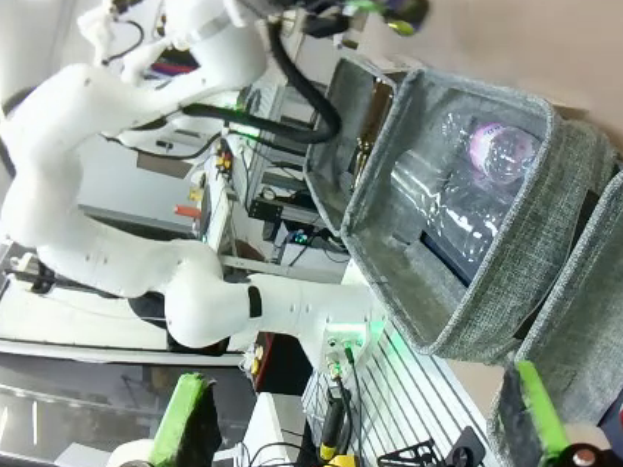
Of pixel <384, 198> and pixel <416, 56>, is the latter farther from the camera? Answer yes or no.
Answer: yes
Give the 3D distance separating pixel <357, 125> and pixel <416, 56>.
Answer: approx. 17.6 cm
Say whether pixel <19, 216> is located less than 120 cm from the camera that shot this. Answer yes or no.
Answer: yes
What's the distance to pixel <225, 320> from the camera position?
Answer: approx. 98.4 cm
